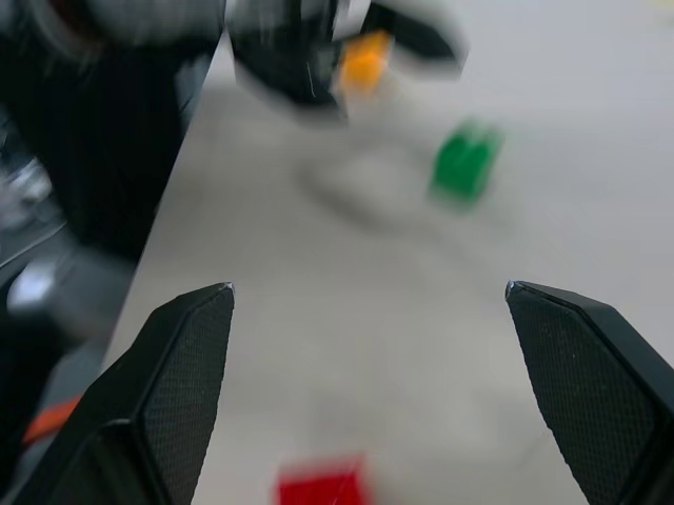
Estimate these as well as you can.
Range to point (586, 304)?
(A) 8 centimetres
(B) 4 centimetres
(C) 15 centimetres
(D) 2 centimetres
(A) 8 centimetres
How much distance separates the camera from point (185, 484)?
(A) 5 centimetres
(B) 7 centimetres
(B) 7 centimetres
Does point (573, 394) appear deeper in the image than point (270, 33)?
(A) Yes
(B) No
(B) No
